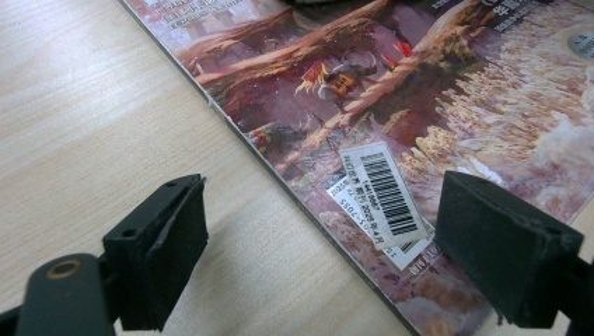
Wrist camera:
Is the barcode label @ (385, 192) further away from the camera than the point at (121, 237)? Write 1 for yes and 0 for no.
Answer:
1
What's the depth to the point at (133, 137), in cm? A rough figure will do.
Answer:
13 centimeters
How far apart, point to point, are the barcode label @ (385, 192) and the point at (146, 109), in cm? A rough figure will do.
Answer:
11 centimeters
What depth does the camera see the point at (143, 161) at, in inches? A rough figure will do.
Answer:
5 inches
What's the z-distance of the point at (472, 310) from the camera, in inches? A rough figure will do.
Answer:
3 inches
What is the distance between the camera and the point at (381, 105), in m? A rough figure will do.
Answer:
0.13 meters
